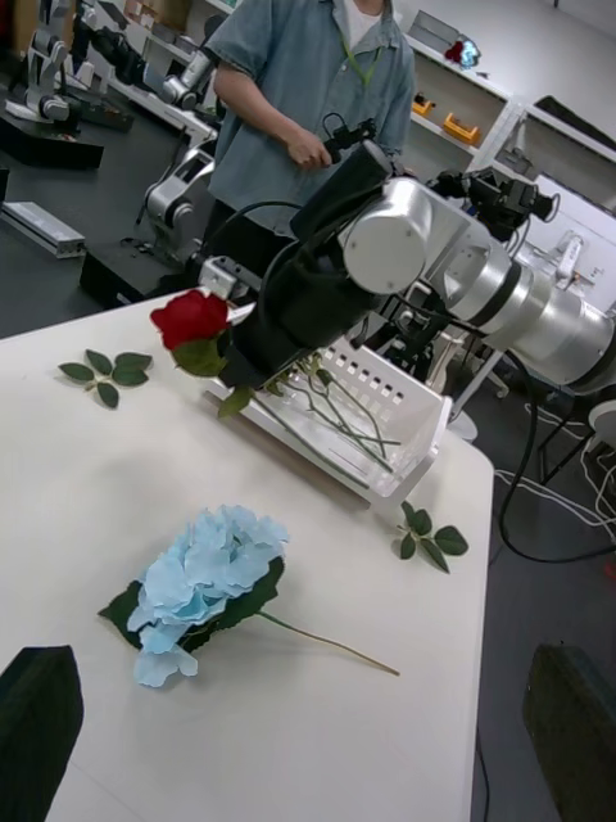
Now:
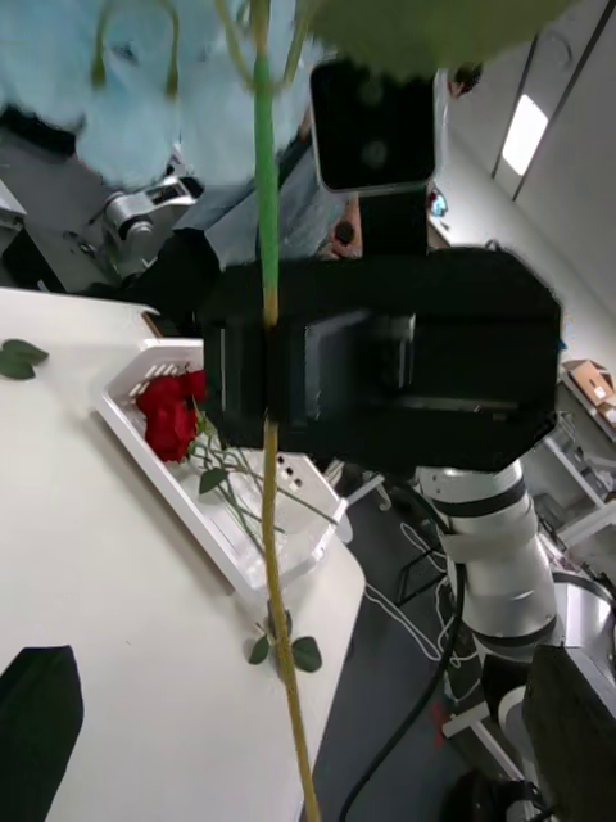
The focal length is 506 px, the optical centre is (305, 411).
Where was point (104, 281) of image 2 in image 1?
[169, 273]
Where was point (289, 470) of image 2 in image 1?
[388, 387]
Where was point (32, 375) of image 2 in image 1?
[146, 378]
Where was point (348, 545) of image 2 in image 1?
[472, 440]
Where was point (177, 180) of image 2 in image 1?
[198, 150]
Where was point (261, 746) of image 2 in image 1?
[430, 621]
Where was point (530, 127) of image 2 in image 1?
out of view
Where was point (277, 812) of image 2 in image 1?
[459, 666]
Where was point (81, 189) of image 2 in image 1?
[119, 194]
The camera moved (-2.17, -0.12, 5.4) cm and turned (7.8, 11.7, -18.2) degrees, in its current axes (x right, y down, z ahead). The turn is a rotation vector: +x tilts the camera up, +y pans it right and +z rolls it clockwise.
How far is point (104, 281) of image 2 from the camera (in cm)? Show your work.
In image 1: (169, 273)
Lens distortion: small
With the camera's turn undone = (169, 273) rotated by (-7.8, -11.7, 18.2) degrees = (101, 284)
Parallax in x = 101 - 104 = -3 px, too small to triangulate
Depth by eye ≈ 234.5 cm
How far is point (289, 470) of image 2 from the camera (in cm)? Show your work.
In image 1: (388, 387)
Lens distortion: small
With the camera's turn undone = (388, 387) rotated by (-7.8, -11.7, 18.2) degrees = (278, 466)
Parallax in x = 278 - 289 = -11 px
Pixels from centre = 278 - 305 = -27 px
Depth = (focal length · move right - pixels from centre · move ahead) / parallax = (506 · (-2.17) - (-27) · 5.4) / (-11) = (-1098.02 - (-145.8)) / (-11) = -952.22 / (-11) = 86.6 cm
